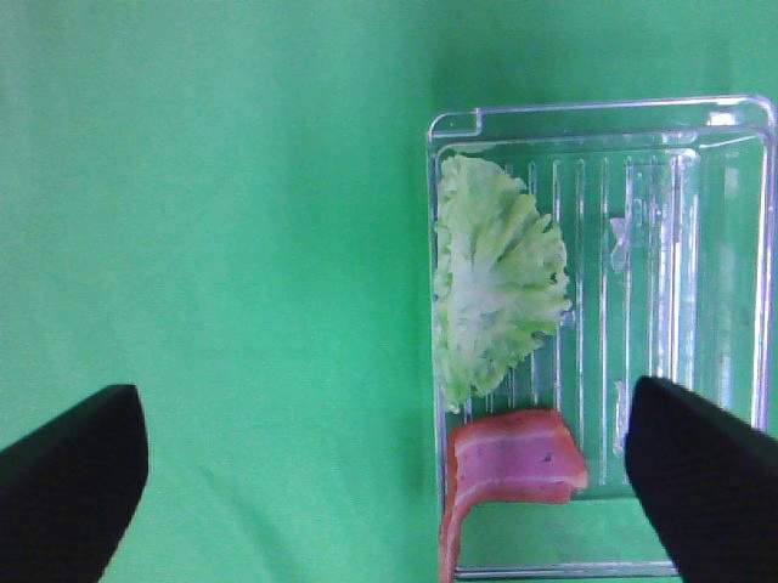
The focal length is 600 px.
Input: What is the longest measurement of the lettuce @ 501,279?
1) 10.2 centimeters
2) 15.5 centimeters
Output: 1
